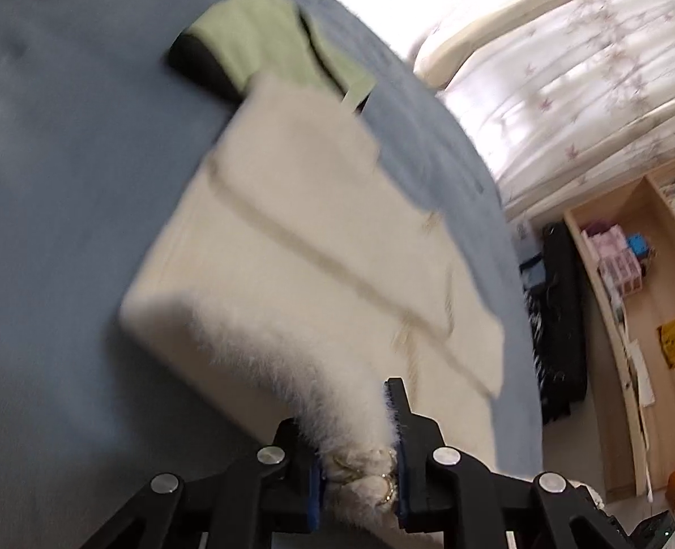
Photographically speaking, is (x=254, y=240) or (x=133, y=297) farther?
(x=254, y=240)

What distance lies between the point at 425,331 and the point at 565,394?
100.1cm

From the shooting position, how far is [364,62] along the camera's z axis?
28.89 inches

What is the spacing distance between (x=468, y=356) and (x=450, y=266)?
0.161 m

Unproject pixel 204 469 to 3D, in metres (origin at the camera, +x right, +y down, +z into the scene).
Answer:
(-0.085, 0.120, 0.185)

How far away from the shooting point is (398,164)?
61.1 cm

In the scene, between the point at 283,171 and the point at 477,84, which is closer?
the point at 283,171

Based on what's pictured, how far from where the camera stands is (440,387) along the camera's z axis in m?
0.406

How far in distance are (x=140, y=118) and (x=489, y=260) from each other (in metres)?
0.784

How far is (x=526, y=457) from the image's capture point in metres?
0.563

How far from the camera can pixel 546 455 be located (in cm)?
108.8

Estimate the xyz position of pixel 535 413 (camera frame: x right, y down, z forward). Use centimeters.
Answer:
(47.3, 32.4, 69.8)

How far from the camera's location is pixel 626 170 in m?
1.123

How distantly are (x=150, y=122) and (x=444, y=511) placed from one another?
333 millimetres

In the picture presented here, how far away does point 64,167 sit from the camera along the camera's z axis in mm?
185

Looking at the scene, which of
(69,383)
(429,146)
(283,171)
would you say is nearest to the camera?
(69,383)

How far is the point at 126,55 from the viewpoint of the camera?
260 millimetres

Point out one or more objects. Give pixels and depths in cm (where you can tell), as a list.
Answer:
- blue blanket (25,190)
- fuzzy cream cardigan (297,258): 31.2 cm
